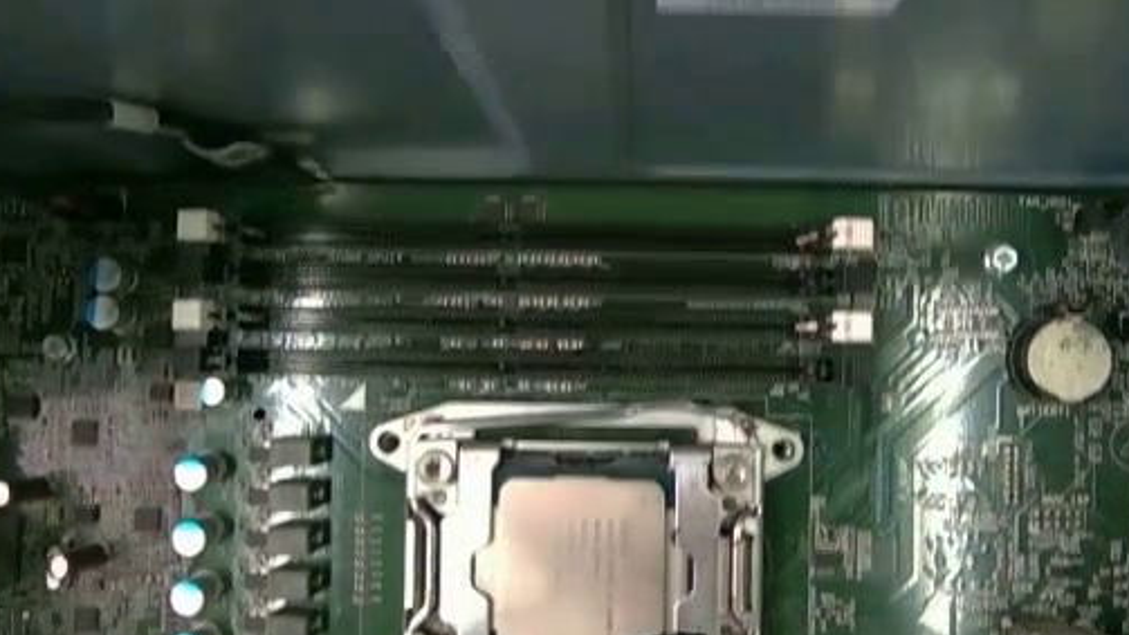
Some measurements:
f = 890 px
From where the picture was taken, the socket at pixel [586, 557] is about 20.4 centimeters away.
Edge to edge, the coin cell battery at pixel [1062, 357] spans 2.3 centimeters.
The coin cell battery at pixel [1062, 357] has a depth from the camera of 20.7 centimeters.
